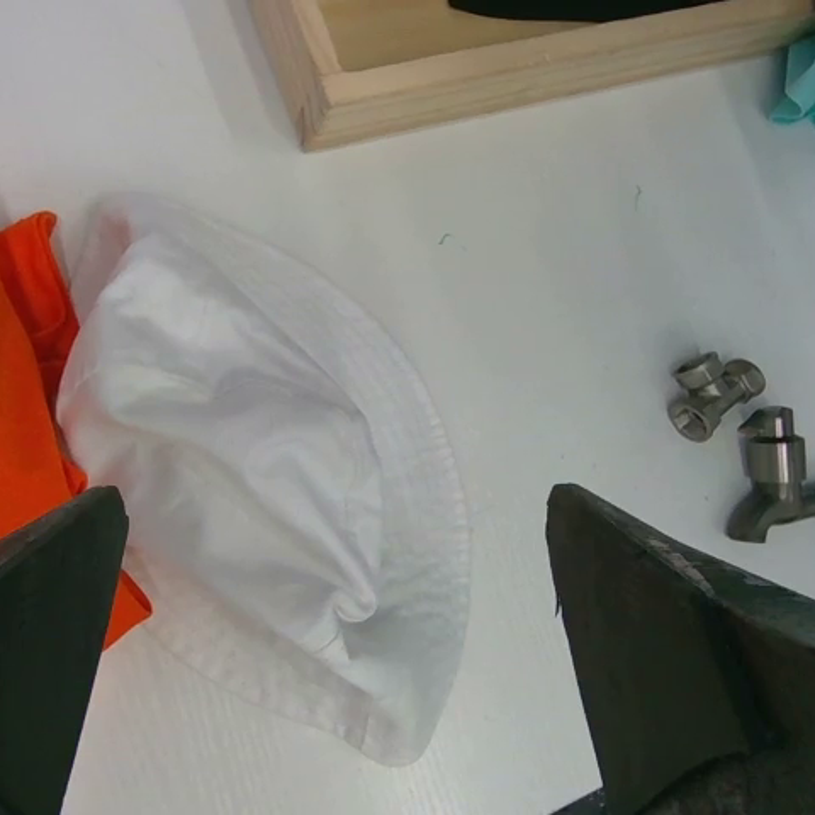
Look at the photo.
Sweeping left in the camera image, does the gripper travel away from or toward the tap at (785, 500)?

away from

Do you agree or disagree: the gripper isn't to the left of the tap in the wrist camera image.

disagree

